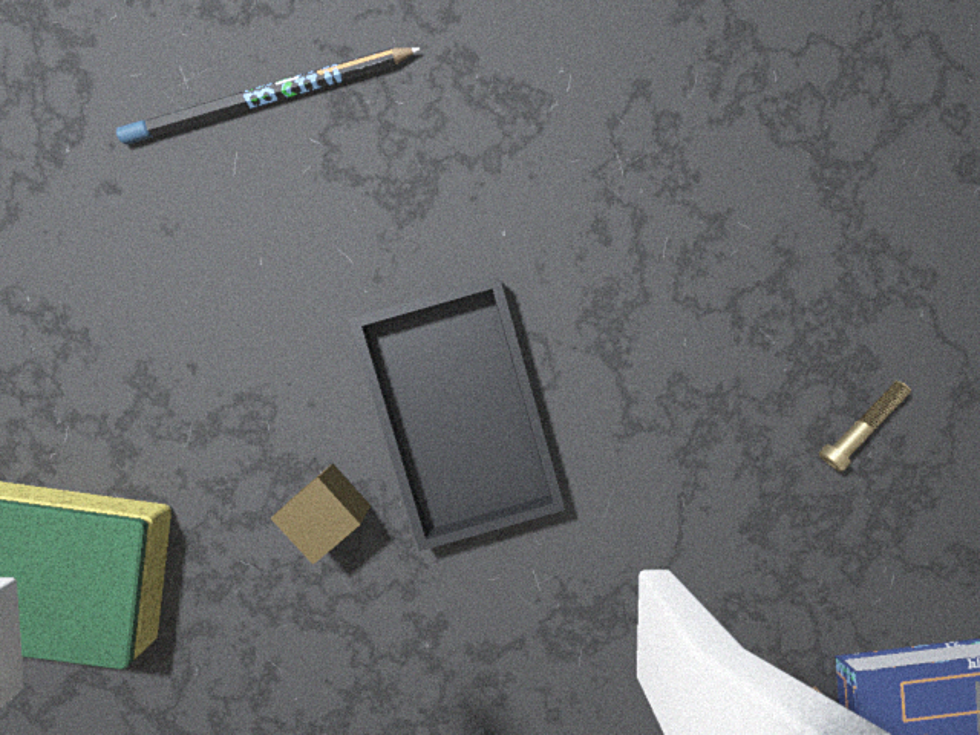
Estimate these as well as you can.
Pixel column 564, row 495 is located 18.5 cm from the end effector's fingertips.
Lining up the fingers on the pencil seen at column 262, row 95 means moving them 6.2 cm left and 14.7 cm up.
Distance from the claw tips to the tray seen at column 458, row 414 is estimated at 17.0 cm.
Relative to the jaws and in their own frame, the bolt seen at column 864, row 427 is 20.0 cm right, 0.5 cm up and 15.7 cm forward.
